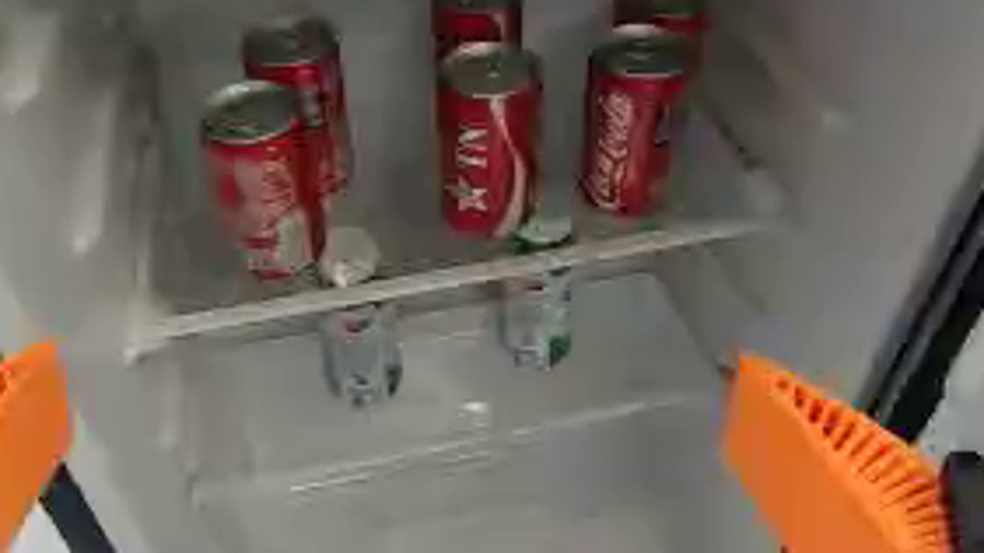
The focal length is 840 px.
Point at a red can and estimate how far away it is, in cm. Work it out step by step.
Location: (488, 78)
Opposite edges: (488, 43), (488, 232)
Size in pixels = 232 − 43 = 189 px
Physical size ≈ 10.9 cm
Distance from the camera = focal length × physical size / size in pixels = 840 × 10.9 / 189 = 48.4 cm
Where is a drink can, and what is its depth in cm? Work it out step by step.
Location: (635, 75)
Opposite edges: (608, 211), (647, 30)
Size in pixels = √((647 − 608)² + (211 − 30)²) = 185 px
Physical size ≈ 10.8 cm
Distance from the camera = focal length × physical size / size in pixels = 840 × 10.8 / 185 = 49.0 cm
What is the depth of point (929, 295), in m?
0.42
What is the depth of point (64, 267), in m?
0.38
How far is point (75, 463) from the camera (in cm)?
38.6
